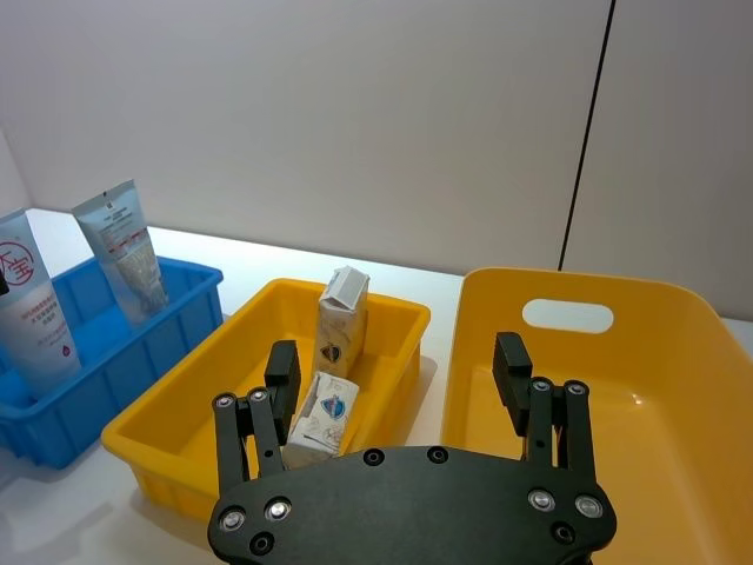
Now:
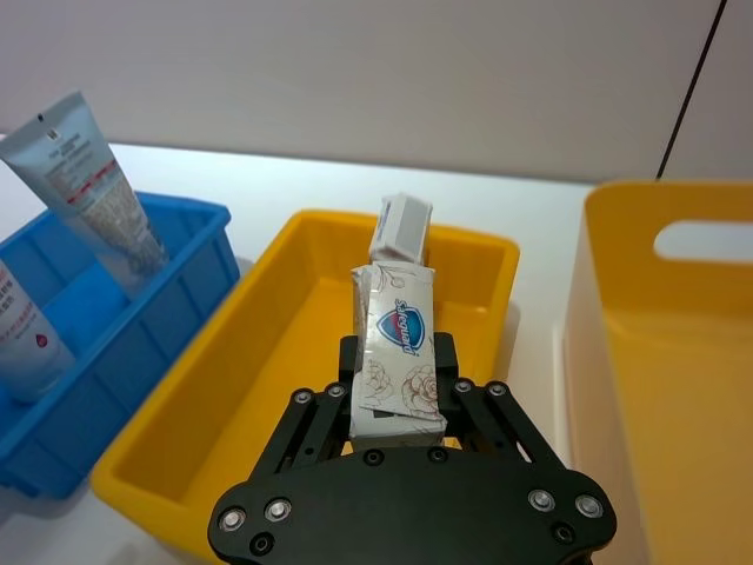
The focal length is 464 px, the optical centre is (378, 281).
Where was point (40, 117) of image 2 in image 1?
[104, 193]
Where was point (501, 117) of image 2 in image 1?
[436, 225]
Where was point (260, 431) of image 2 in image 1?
hidden
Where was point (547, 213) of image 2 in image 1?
hidden
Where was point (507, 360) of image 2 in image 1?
[421, 397]
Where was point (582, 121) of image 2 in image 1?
[493, 232]
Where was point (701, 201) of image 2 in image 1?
[546, 285]
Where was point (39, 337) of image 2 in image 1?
[65, 348]
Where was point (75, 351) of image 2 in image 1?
[84, 364]
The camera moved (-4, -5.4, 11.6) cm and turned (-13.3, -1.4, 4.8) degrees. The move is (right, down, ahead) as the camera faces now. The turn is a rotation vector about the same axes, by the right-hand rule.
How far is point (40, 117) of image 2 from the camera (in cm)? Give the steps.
Same point in image 1: (104, 193)
Lens distortion: small
Without the rotation = (104, 193) rotated by (13.3, 1.4, -4.8) degrees = (90, 101)
Disparity in x = 90 - 40 = 50 px
Pixels from centre = 90 - 378 = -288 px
Depth = (focal length * move right - pixels from centre * move ahead) / disparity = (464 * (-4) - (-288) * 11.6) / 50 = (-1856 - (-3340.8)) / 50 = 1484.8 / 50 = 29.7 cm
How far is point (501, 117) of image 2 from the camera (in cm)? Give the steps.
Same point in image 1: (436, 225)
Lens distortion: small
Without the rotation = (436, 225) rotated by (13.3, 1.4, -4.8) degrees = (441, 105)
Disparity in x = 441 - 501 = -60 px
Pixels from centre = 441 - 378 = 63 px
Depth = (focal length * move right - pixels from centre * move ahead) / disparity = (464 * (-4) - 63 * 11.6) / (-60) = (-1856 - 730.8) / (-60) = -2586.8 / (-60) = 43.1 cm
